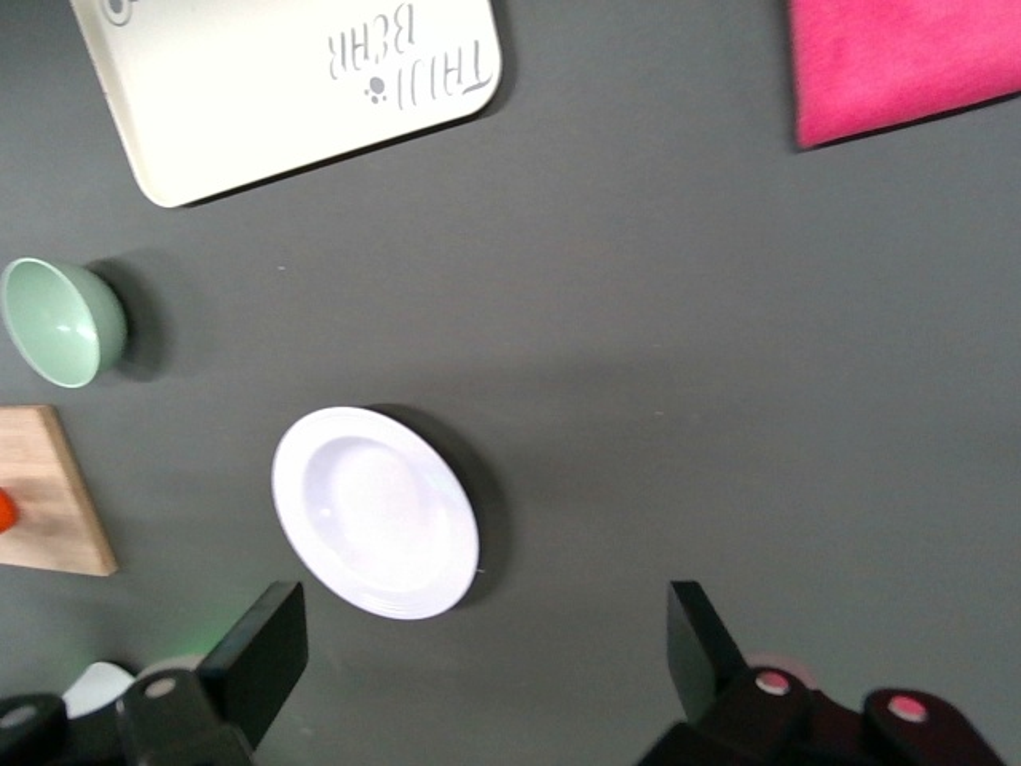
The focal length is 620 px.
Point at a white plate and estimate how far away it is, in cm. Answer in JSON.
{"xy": [374, 511], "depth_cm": 59.8}
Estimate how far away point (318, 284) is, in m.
0.547
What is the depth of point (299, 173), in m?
0.518
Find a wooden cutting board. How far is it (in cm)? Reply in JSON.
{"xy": [58, 533], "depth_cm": 83.0}
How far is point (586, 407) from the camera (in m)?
0.491
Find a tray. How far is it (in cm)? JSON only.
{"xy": [232, 94], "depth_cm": 51.3}
